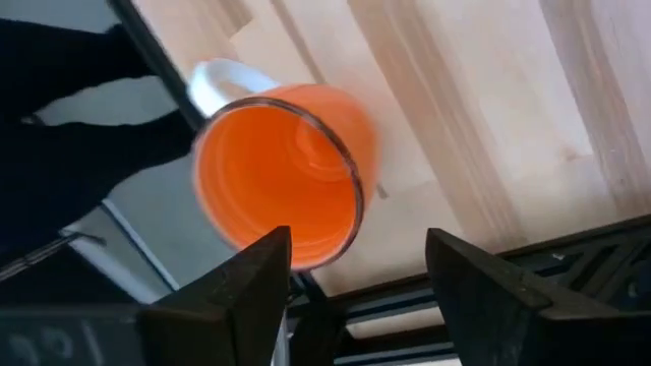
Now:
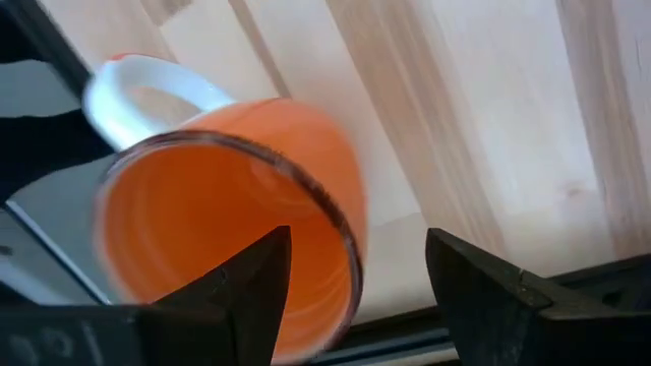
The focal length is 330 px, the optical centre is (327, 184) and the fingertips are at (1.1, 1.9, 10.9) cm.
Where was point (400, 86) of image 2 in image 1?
[412, 73]
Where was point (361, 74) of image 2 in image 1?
[380, 65]
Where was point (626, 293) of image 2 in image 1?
[620, 247]
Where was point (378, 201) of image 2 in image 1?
[401, 170]
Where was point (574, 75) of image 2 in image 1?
[559, 54]
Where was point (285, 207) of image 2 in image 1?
[321, 173]
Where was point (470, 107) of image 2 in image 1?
[471, 87]
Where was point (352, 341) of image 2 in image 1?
[376, 295]
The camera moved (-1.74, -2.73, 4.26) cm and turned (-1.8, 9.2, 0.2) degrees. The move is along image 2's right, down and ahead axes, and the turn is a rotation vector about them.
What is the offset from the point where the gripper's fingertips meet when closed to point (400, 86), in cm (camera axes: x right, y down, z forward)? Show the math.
In image 1: (412, 73)
Lens distortion: small
With the camera's turn undone = (412, 73) rotated by (1.8, -9.2, -0.2) degrees = (358, 64)
Disparity in x = 358 − 400 = -42 px
Pixels from centre = 358 − 327 = 31 px
Depth = (focal length × move right − pixels from centre × move ahead) / disparity = (330 × (-1.74) − 31 × 4.26) / (-42) = (-574.2 − 132.06) / (-42) = -706.26 / (-42) = 16.8 cm
Right of the camera = (x − centre x) × depth / focal length = (400 − 327) × 16.8 / 330 = 3.7 cm
Down from the camera = (y − centre y) × depth / focal length = (86 − 184) × 16.8 / 330 = -5.0 cm
Offset = (right, down, depth) − fingertips = (3.7, -5.0, 16.8) − (1.1, 1.9, 10.9) = (2.6, -6.9, 5.9) cm
Would closing now pinch that exact spot? no
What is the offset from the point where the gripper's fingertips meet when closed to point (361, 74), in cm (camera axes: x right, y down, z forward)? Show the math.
In image 1: (380, 65)
Lens distortion: small
With the camera's turn undone = (380, 65) rotated by (1.8, -9.2, -0.2) degrees = (326, 55)
Disparity in x = 326 − 361 = -35 px
Pixels from centre = 326 − 327 = -1 px
Depth = (focal length × move right − pixels from centre × move ahead) / disparity = (330 × (-1.74) − (-1) × 4.26) / (-35) = (-574.2 − (-4.26)) / (-35) = -569.94 / (-35) = 16.3 cm
Right of the camera = (x − centre x) × depth / focal length = (361 − 327) × 16.3 / 330 = 1.7 cm
Down from the camera = (y − centre y) × depth / focal length = (74 − 184) × 16.3 / 330 = -5.4 cm
Offset = (right, down, depth) − fingertips = (1.7, -5.4, 16.3) − (1.1, 1.9, 10.9) = (0.6, -7.3, 5.4) cm
Would closing now pinch that exact spot? no
